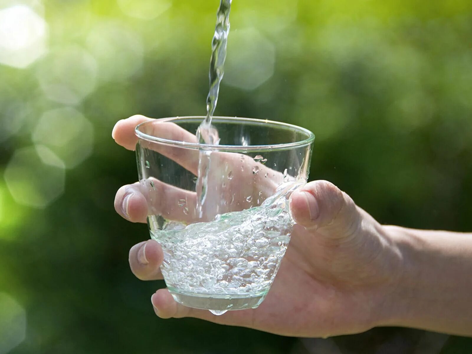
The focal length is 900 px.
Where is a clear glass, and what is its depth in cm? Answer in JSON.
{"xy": [229, 210], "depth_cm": 43.6}
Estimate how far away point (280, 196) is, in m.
0.441
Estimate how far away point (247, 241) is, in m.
0.429
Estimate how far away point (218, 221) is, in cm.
43.3
